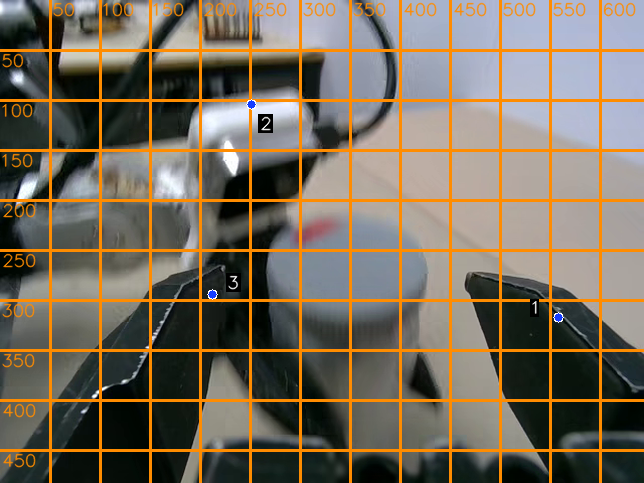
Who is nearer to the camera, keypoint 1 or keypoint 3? Between keypoint 1 and keypoint 3, the one closer to the camera is keypoint 1.
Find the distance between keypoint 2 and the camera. From the look of it, keypoint 2 is 6.4 in from the camera.
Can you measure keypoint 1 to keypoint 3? Taking depth into account, keypoint 1 and keypoint 3 are 2.8 in apart.
